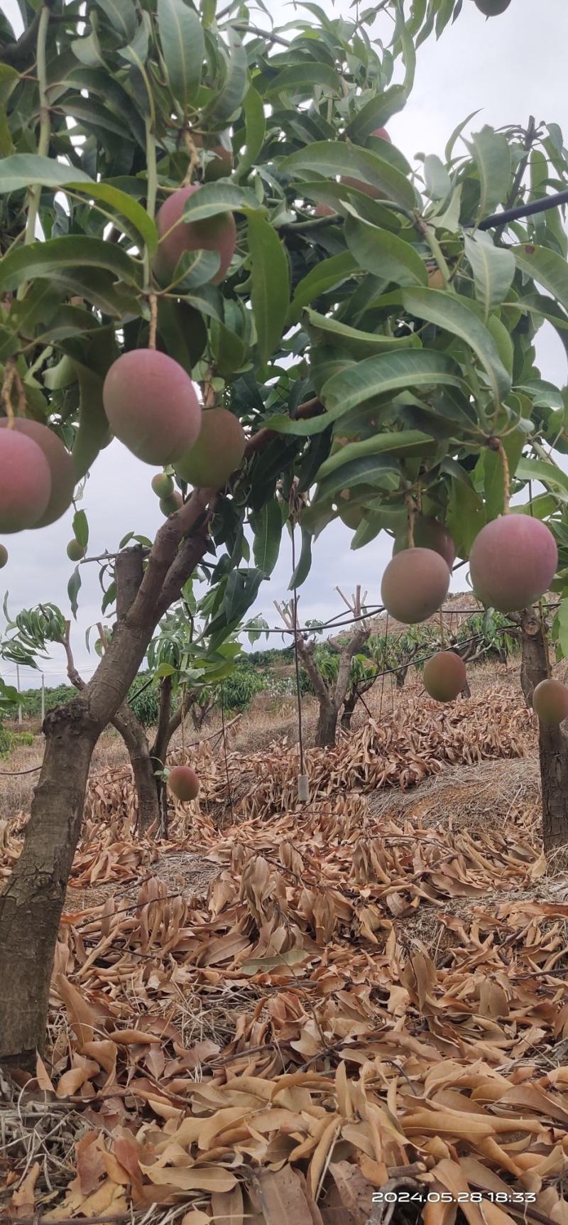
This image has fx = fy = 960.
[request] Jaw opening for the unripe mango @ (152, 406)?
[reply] 0.073 m
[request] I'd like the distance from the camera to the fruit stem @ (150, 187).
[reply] 0.816 m
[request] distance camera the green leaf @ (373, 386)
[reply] 0.846 m
